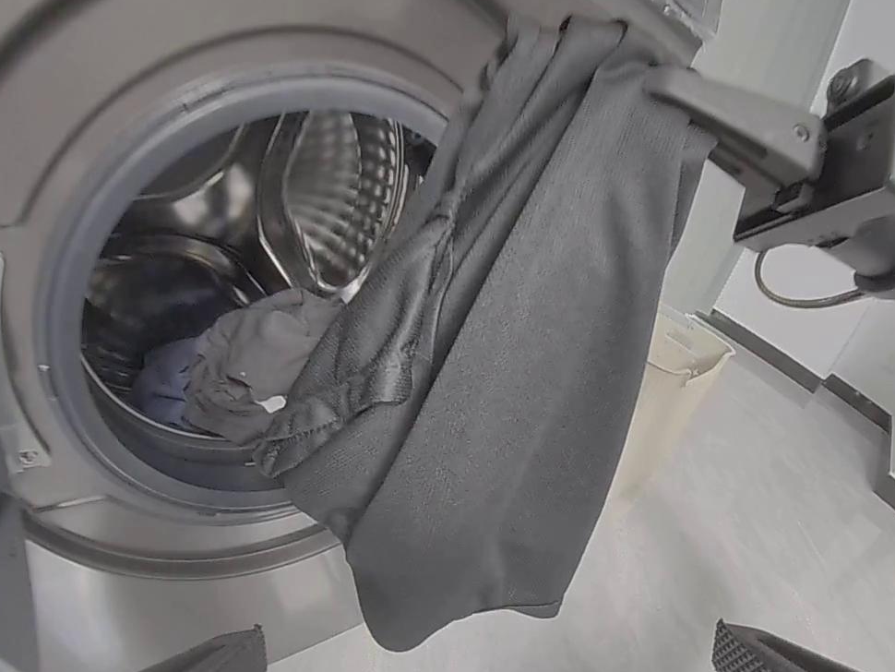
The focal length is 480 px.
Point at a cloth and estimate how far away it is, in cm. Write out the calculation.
Position in the image: (452, 426)
Edge pixels: (379, 261), (632, 413)
Size in pixels = √((632 - 379)² + (413 - 261)²) = 295 px
True size ≈ 11.7 cm
Depth = focal length × true size / size in pixels = 480 × 11.7 / 295 = 19.0 cm
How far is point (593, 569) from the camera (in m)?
0.815
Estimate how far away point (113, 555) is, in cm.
28.0
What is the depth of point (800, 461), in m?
1.437
